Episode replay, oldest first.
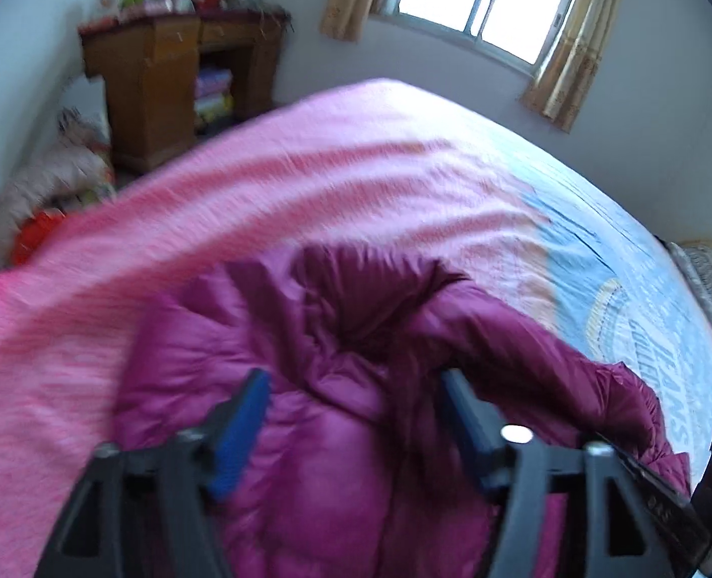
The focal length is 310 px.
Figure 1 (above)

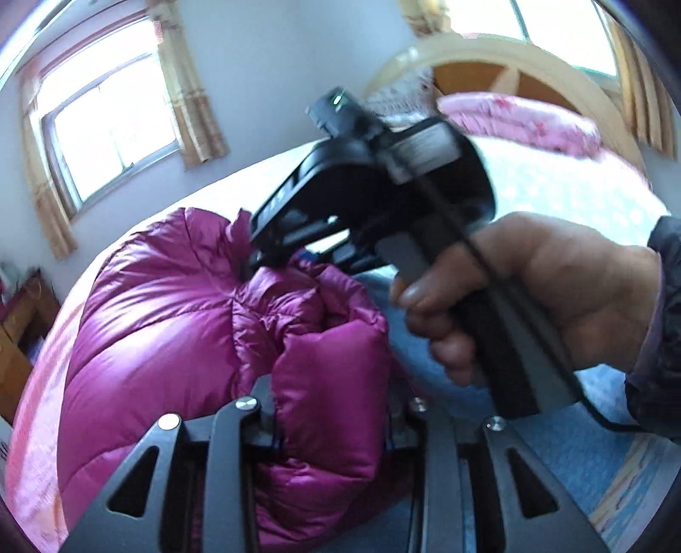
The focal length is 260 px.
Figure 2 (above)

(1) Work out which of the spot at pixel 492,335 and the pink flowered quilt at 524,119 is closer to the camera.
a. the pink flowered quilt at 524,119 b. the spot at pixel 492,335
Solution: b. the spot at pixel 492,335
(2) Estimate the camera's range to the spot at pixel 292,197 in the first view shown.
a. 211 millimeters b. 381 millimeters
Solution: a. 211 millimeters
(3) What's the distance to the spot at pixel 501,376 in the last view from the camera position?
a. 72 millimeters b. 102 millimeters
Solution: b. 102 millimeters
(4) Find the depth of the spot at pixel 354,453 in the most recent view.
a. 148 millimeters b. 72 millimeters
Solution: b. 72 millimeters
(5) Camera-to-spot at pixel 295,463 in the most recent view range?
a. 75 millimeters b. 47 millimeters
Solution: a. 75 millimeters
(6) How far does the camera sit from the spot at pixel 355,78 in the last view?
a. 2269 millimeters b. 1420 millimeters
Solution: b. 1420 millimeters
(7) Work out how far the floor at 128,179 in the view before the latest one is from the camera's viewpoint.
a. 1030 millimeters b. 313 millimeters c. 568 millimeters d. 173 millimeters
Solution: a. 1030 millimeters
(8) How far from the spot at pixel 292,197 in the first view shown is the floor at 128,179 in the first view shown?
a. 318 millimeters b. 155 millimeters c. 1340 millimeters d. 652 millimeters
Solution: c. 1340 millimeters
